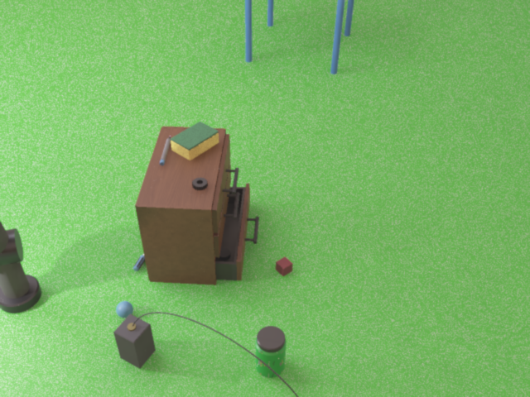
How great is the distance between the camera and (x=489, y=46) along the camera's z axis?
2645 mm

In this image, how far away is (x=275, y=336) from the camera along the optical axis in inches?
50.58

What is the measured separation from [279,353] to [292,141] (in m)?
0.964

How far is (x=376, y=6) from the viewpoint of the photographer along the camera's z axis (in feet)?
9.774

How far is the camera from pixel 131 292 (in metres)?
1.523

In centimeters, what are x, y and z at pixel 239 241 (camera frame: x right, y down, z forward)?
(-6.9, 11.7, 155.0)

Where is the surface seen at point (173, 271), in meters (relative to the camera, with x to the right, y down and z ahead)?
(-0.245, 0.196, 1.518)

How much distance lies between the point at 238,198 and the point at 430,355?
0.651m

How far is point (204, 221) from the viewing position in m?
1.388

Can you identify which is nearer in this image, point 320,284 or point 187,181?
point 187,181

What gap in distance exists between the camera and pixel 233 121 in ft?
7.035

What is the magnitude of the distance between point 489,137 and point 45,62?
185.8 centimetres

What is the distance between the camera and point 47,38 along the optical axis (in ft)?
8.682

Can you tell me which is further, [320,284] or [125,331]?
[320,284]

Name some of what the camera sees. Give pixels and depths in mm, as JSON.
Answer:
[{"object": "sponge", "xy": [195, 141], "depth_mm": 1506}, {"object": "gear", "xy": [199, 181], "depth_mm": 1431}]

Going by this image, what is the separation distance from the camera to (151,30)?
8.947ft

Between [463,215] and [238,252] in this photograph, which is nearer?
[238,252]

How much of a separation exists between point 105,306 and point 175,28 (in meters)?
1.675
